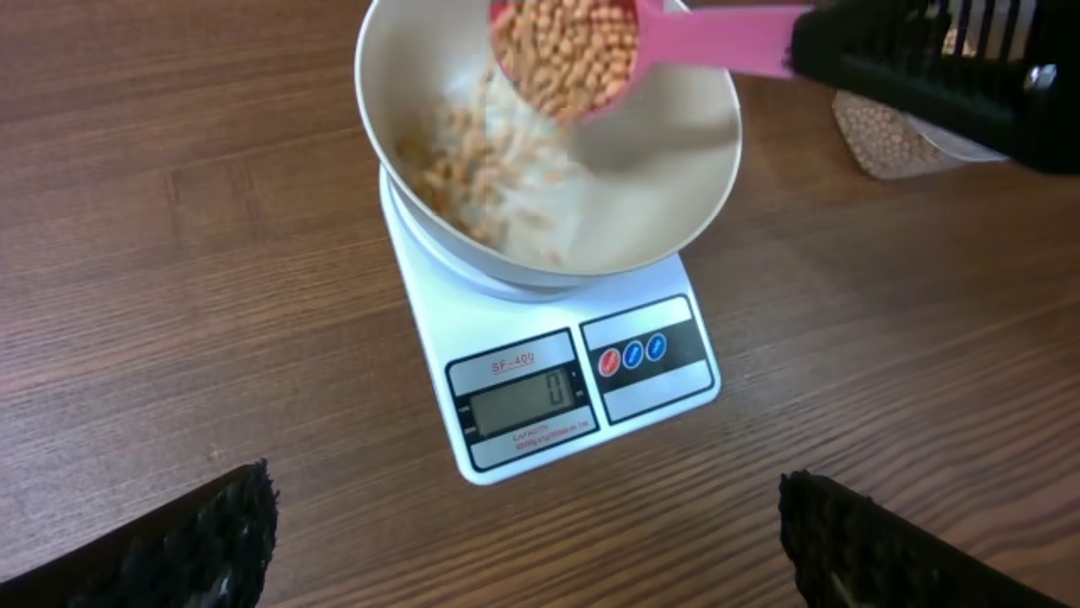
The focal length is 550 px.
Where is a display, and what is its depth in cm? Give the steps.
Location: (518, 402)
Endpoints: (474, 417), (567, 386)
Size in the image = sqrt((567 - 474)**2 + (417 - 386)**2) = 98 px
Physical size ~ 4.9 cm
Distance from the camera = focal length * physical size / size in the image = 550 * 4.9 / 98 = 27.5 cm
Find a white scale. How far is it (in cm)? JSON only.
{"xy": [564, 370], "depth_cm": 28.1}
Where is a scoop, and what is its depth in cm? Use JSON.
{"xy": [733, 39], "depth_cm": 18.2}
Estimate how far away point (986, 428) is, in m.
0.355
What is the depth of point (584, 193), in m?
0.286
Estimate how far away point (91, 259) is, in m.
0.262
